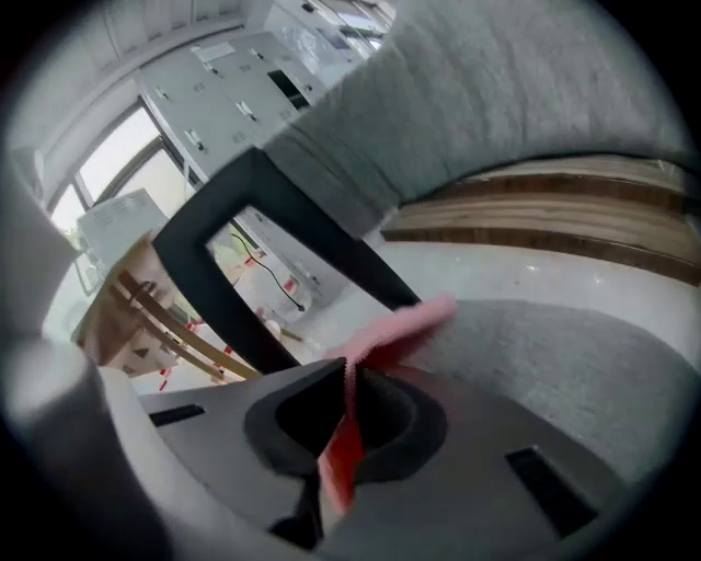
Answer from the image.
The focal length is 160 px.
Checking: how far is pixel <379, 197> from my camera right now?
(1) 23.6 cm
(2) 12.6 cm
(2)
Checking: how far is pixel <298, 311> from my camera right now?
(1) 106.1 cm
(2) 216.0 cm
(1)
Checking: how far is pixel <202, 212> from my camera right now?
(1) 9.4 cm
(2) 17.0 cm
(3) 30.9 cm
(1)
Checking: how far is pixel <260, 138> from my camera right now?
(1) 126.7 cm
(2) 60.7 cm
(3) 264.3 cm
(2)
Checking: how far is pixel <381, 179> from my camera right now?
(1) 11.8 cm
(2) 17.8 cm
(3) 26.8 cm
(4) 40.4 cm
(1)
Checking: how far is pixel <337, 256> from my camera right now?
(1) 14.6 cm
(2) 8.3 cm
(1)
